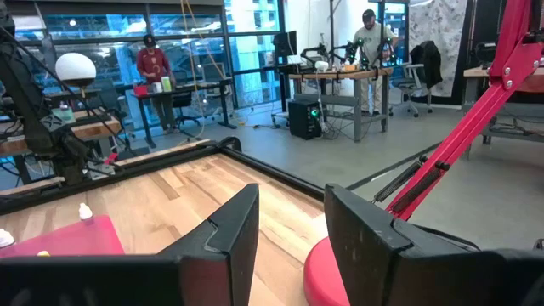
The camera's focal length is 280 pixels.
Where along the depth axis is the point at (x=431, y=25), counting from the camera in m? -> 3.91 meters
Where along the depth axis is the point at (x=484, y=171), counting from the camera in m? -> 2.34 meters
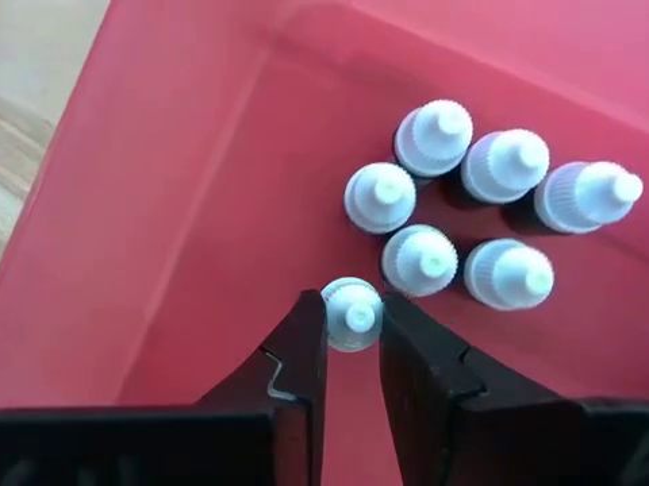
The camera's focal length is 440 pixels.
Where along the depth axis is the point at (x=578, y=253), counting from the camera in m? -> 0.14 meters
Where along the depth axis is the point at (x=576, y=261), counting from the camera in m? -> 0.14 meters
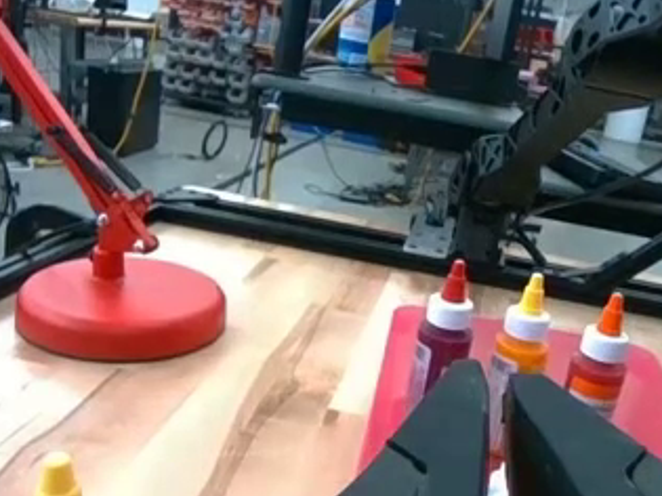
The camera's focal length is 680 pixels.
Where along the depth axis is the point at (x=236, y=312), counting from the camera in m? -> 0.64 meters
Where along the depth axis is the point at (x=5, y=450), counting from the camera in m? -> 0.41 meters
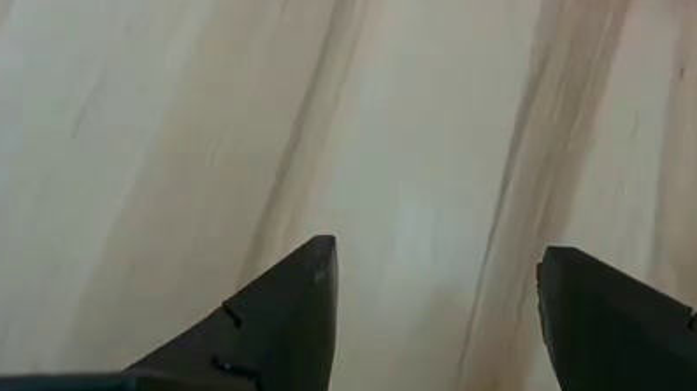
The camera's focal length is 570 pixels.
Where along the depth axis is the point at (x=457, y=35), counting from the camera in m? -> 0.15 meters
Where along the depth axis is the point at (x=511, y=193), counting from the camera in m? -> 0.14 meters
